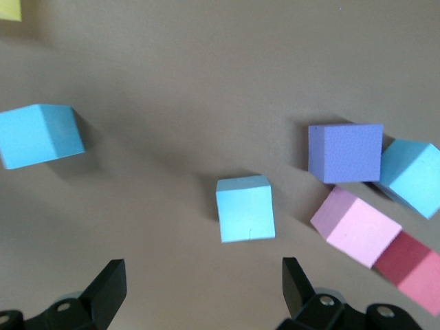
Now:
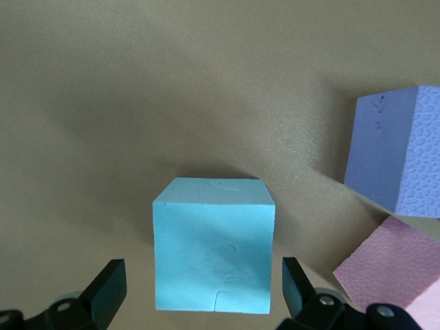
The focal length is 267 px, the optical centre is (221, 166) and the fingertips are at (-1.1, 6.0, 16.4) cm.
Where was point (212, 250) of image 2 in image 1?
[244, 210]
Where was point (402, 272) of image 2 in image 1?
[337, 211]
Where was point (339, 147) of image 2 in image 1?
[303, 152]
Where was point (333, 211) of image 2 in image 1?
[304, 187]
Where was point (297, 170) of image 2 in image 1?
[282, 167]
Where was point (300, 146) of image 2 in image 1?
[282, 155]
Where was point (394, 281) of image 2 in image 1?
[334, 216]
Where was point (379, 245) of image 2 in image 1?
[330, 201]
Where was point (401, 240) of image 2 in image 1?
[338, 196]
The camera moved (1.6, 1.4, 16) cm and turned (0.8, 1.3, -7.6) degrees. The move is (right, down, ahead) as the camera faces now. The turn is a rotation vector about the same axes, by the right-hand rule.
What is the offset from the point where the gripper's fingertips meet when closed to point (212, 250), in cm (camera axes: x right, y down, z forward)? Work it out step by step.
Same point in image 1: (244, 210)
Lens distortion: small
Corrected for the turn = (244, 210) rotated by (-0.8, -1.3, 7.6) degrees = (232, 216)
Parallax in y = 216 − 250 = -34 px
Pixels from centre = 216 − 166 = 50 px
Depth = (focal length × move down − pixels from centre × move ahead) / parallax = (267 × 1.4 − 50 × 16) / (-34) = (373.8 − 800) / (-34) = -426.2 / (-34) = 12.5 cm
Right of the camera = (x − centre x) × depth / focal length = (212 − 221) × 12.5 / 267 = -0.4 cm
Down from the camera = (y − centre y) × depth / focal length = (250 − 166) × 12.5 / 267 = 3.9 cm
Offset = (right, down, depth) − fingertips = (-0.4, 3.9, 12.5) − (-1.1, 6.0, 16.4) = (0.7, -2.1, -3.9) cm
Between the fingers? no
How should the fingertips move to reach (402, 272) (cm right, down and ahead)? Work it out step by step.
Same point in image 1: (337, 211)
Lens distortion: small
Corrected for the turn = (337, 211) rotated by (-0.8, -1.3, 7.6) degrees = (323, 229)
Parallax in x = 323 − 402 = -79 px
Pixels from centre = 323 − 221 = 102 px
Depth = (focal length × move right − pixels from centre × move ahead) / parallax = (267 × 1.6 − 102 × 16) / (-79) = (427.2 − 1632) / (-79) = -1204.8 / (-79) = 15.3 cm
Right of the camera = (x − centre x) × depth / focal length = (402 − 221) × 15.3 / 267 = 10.4 cm
Down from the camera = (y − centre y) × depth / focal length = (272 − 166) × 15.3 / 267 = 6.1 cm
Offset = (right, down, depth) − fingertips = (10.4, 6.1, 15.3) − (-1.1, 6.0, 16.4) = (11.5, 0.1, -1.1) cm
Between the fingers? no
